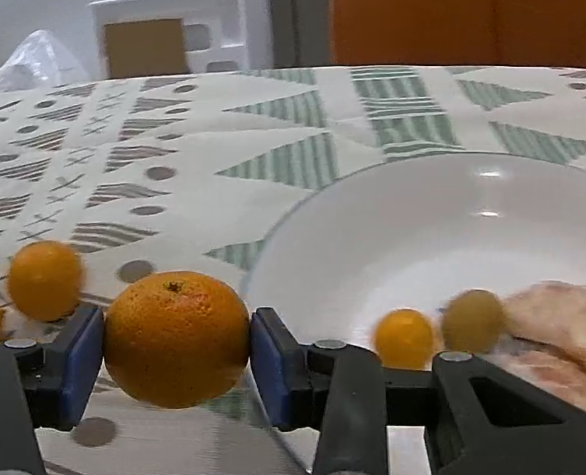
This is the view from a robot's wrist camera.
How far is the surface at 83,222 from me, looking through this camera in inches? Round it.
12

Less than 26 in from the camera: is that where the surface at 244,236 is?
Yes

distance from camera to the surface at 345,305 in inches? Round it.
10

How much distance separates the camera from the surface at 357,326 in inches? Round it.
10

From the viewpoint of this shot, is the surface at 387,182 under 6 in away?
No

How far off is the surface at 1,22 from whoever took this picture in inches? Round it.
64

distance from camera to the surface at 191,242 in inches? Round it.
12

